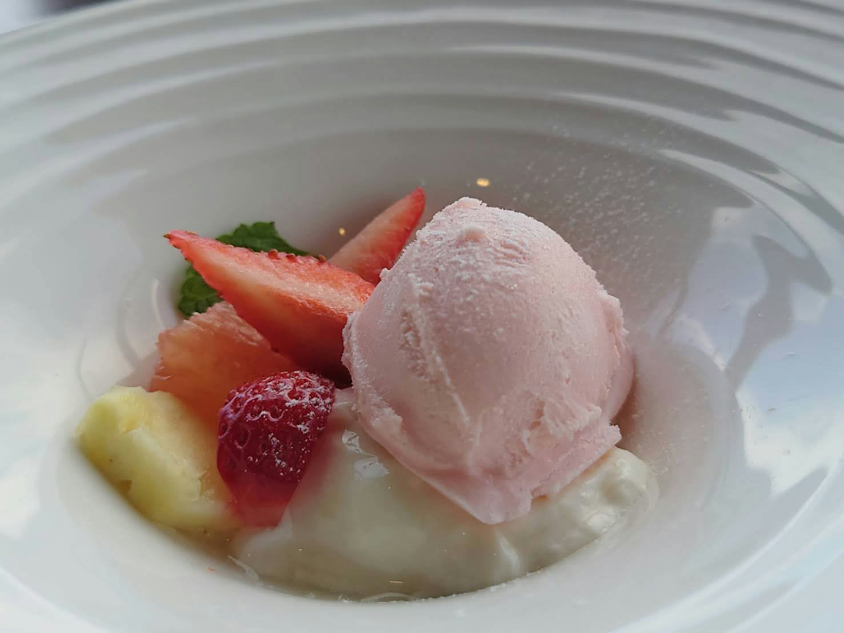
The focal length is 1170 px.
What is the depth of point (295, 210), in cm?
25.2
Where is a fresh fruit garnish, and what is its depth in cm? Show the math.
Pixel: (283, 298)
Edge pixels: (170, 234), (342, 332)
Span in pixels = √((342 − 170)² + (332 − 234)²) = 198 px
Actual span ≈ 3.5 cm
Distance from the camera = focal length × actual span / span in pixels = 1170 × 3.5 / 198 = 20.7 cm
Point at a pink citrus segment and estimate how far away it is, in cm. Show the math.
Pixel: (213, 360)
Edge pixels: (153, 378), (268, 343)
Span in pixels = √((268 − 153)² + (378 − 343)²) = 120 px
Actual span ≈ 2.1 cm
Distance from the camera = focal length × actual span / span in pixels = 1170 × 2.1 / 120 = 20.5 cm
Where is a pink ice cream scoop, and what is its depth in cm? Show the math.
Pixel: (490, 360)
Edge pixels: (460, 200), (521, 514)
Span in pixels = √((521 − 460)² + (514 − 200)²) = 320 px
Actual span ≈ 5.1 cm
Distance from the camera = focal length × actual span / span in pixels = 1170 × 5.1 / 320 = 18.6 cm
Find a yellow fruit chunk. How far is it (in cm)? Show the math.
Pixel: (157, 457)
Edge pixels: (98, 398), (230, 528)
Span in pixels = √((230 − 98)² + (528 − 398)²) = 185 px
Actual span ≈ 3.0 cm
Distance from the camera = focal length × actual span / span in pixels = 1170 × 3.0 / 185 = 19.0 cm
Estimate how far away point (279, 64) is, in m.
0.26
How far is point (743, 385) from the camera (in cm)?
19.2
